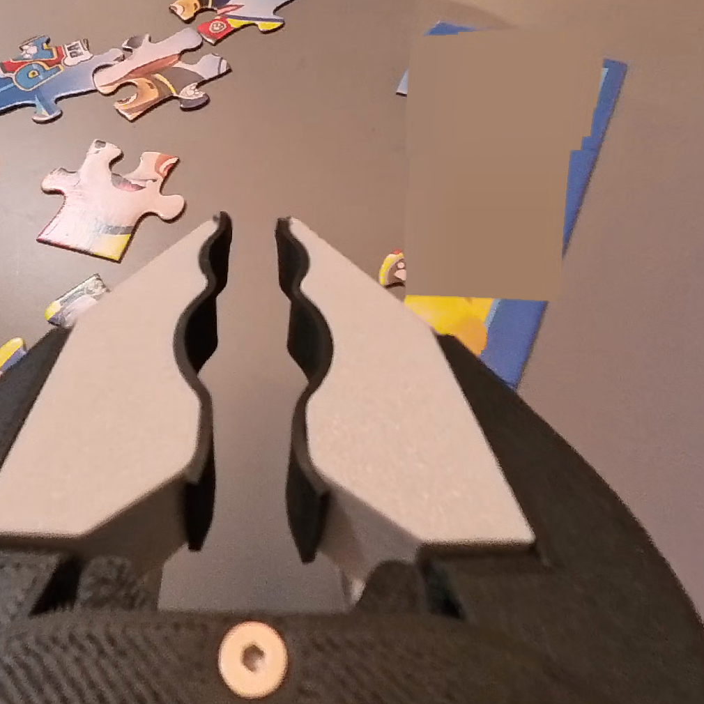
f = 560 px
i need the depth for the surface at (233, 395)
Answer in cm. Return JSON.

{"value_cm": 19.3}

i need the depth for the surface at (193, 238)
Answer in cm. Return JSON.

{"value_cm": 11.5}

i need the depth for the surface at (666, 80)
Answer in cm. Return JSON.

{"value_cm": 26.4}

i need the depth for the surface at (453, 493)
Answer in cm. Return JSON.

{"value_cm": 7.5}

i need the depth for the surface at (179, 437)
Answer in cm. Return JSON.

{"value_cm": 7.5}

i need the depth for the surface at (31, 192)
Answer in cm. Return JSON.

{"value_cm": 22.3}

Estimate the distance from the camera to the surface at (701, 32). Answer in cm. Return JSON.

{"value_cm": 27.7}

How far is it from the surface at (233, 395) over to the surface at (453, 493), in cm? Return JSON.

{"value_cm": 13.0}

